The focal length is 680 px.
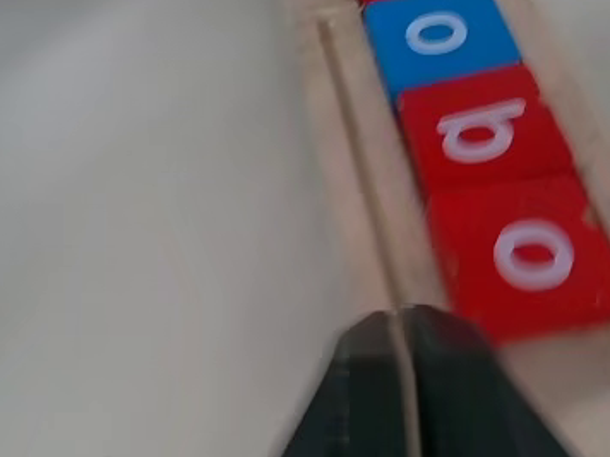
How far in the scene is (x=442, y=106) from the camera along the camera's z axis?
0.145 meters

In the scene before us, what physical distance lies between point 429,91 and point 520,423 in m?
0.097

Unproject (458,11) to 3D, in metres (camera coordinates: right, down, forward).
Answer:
(0.037, -0.052, 0.164)

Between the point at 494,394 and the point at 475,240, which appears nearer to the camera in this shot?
the point at 494,394

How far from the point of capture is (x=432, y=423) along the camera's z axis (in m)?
0.067

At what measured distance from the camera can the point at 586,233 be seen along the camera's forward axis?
11.7 centimetres

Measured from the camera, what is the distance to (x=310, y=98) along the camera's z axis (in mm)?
169

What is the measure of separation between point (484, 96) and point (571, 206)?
3.5 cm

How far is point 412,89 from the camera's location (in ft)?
0.496

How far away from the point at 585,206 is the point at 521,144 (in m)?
0.020

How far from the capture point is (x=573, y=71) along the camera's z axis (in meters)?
0.165

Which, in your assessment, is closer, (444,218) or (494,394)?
(494,394)

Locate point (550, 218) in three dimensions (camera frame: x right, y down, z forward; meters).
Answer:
(0.045, -0.002, 0.121)

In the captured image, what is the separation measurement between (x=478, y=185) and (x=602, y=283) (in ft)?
0.102

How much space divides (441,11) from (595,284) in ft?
0.278

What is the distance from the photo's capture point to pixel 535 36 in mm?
168

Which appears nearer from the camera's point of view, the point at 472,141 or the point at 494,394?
the point at 494,394

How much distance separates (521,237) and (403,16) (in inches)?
2.87

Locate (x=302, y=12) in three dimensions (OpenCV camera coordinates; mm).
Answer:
(0, -58, 187)

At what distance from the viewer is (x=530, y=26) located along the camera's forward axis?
17.0 cm

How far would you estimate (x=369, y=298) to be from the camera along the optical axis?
0.129 meters
